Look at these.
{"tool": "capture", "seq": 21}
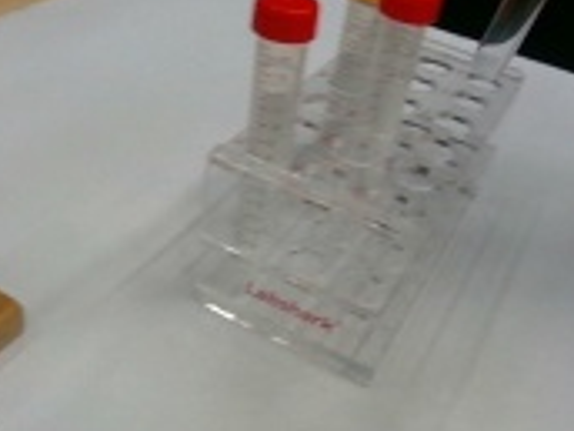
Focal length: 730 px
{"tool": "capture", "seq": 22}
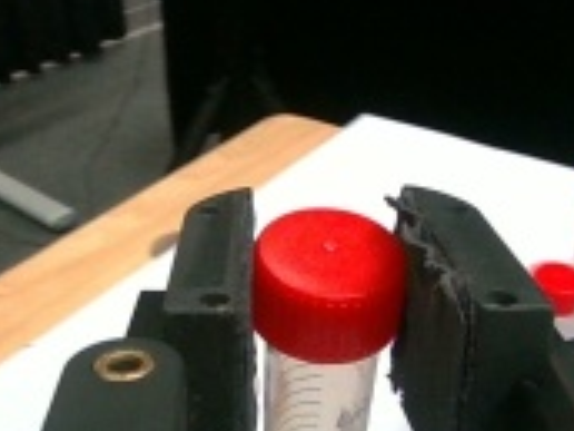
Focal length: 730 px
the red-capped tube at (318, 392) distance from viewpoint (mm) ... 91
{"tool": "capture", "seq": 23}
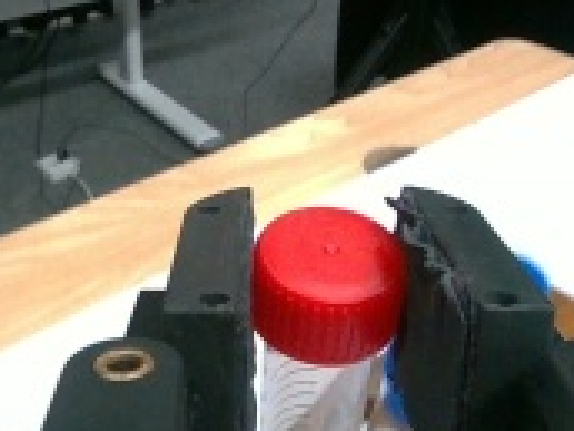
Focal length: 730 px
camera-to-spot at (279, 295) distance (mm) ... 82
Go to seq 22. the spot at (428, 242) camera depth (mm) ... 88
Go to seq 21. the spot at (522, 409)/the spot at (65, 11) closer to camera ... spot at (522, 409)
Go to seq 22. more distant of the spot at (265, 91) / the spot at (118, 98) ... spot at (118, 98)
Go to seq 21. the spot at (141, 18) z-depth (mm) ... 502
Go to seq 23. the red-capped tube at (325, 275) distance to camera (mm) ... 83
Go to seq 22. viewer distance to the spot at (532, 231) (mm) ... 526
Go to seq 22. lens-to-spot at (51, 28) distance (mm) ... 2450
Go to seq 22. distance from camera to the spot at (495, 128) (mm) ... 1214
